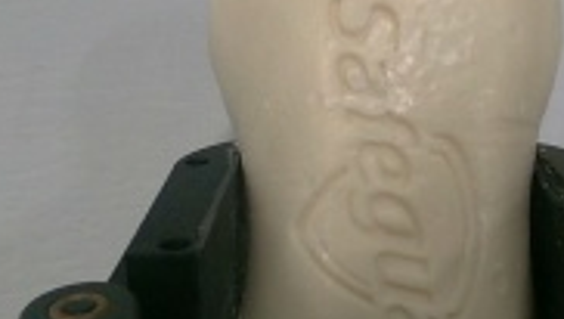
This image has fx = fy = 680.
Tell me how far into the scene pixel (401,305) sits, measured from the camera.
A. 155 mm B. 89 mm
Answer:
B.
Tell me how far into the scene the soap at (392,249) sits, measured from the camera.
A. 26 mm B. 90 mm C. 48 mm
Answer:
B.
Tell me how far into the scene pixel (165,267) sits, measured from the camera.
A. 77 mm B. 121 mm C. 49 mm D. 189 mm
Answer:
A.
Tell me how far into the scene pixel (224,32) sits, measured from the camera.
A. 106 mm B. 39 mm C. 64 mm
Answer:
A.
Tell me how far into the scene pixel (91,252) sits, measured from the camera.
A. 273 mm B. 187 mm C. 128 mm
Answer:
C.
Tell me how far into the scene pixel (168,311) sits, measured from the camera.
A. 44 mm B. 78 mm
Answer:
B.
